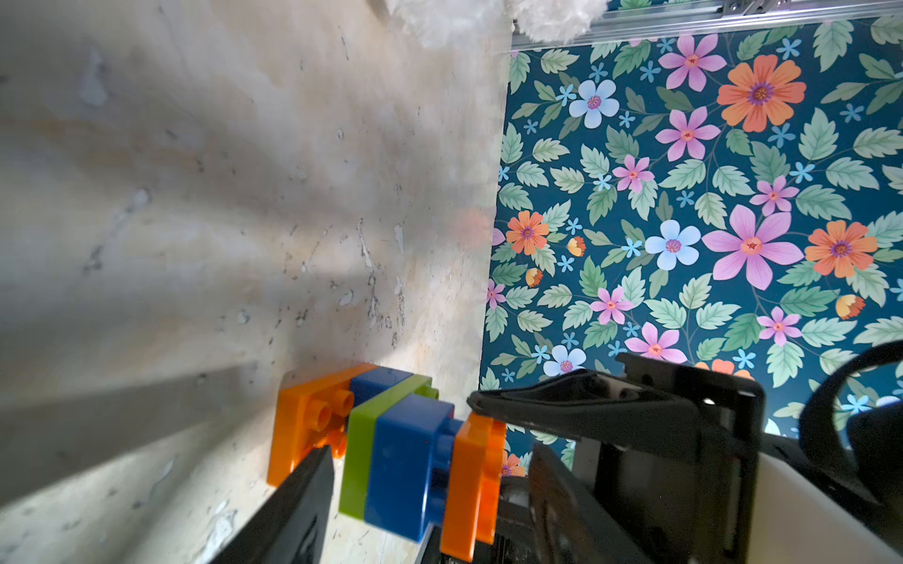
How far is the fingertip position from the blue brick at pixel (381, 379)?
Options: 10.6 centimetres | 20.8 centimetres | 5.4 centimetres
5.4 centimetres
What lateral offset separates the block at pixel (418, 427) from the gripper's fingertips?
left by 0.6 centimetres
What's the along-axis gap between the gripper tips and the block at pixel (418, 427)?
0.6 centimetres
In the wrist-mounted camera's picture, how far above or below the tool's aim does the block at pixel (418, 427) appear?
up by 0.6 centimetres
